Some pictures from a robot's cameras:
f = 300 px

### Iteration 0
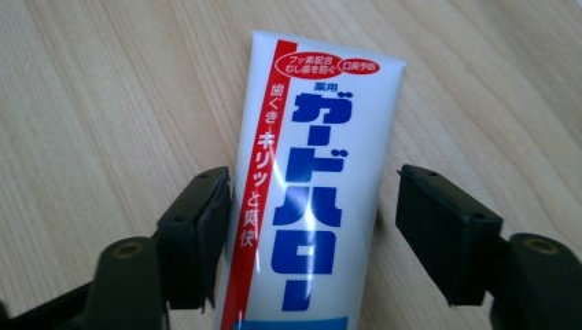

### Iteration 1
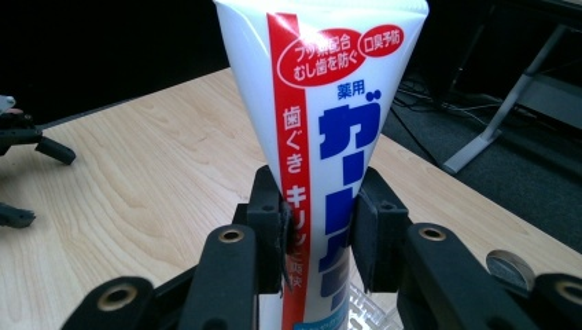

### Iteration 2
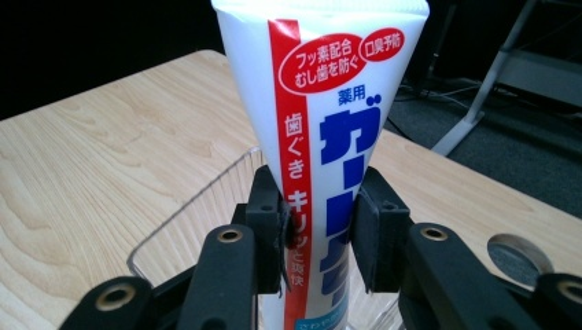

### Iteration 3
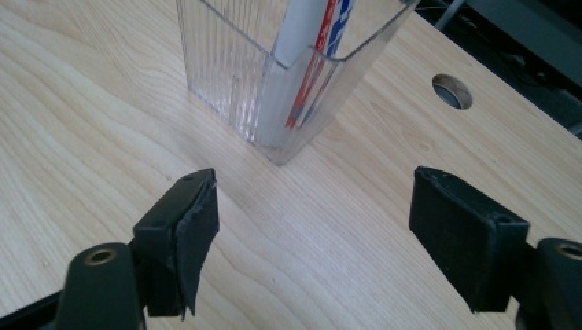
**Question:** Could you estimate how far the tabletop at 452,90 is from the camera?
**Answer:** 33.6 centimeters

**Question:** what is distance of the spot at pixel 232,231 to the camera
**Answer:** 18.6 centimeters

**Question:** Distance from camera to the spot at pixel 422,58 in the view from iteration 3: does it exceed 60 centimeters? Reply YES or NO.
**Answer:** NO

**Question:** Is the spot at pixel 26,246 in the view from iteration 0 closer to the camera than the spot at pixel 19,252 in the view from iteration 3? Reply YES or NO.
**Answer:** YES

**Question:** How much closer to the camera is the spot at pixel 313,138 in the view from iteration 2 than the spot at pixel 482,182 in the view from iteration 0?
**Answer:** 4.8 centimeters

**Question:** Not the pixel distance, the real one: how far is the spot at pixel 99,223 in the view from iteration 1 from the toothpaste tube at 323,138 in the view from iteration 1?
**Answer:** 34.4 centimeters

